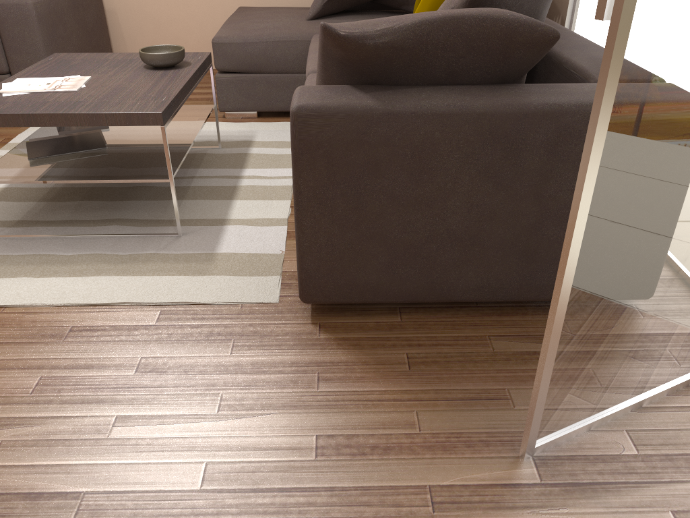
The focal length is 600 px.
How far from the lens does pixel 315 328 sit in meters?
2.06

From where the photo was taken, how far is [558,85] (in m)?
1.90

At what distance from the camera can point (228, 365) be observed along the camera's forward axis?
6.22ft

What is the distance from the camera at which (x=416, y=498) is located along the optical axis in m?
1.47

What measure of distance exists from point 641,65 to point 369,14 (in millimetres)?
3410

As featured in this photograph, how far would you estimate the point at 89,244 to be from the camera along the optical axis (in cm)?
257

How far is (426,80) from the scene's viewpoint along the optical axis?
1.89 m

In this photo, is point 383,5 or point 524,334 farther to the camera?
point 383,5

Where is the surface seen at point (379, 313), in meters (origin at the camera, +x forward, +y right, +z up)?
(2.13, 0.12, -0.20)

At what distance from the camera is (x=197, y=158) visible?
3.41 m

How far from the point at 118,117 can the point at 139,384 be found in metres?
1.10

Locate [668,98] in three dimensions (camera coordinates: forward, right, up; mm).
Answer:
(1178, 637, 317)

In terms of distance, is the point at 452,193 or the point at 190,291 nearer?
the point at 452,193

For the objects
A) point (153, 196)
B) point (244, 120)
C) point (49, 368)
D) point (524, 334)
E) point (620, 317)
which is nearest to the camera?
point (620, 317)

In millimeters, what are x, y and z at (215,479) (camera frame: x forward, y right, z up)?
(1520, -330, -560)

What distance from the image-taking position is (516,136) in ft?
5.82

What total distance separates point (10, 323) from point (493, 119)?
1757 mm

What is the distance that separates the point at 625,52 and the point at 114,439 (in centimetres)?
153

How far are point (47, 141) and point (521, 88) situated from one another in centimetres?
219

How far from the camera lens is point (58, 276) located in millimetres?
2332

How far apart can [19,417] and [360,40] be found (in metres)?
1.45

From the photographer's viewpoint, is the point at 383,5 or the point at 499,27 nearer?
the point at 499,27

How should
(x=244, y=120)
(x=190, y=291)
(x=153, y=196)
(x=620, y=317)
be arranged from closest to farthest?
(x=620, y=317) → (x=190, y=291) → (x=153, y=196) → (x=244, y=120)
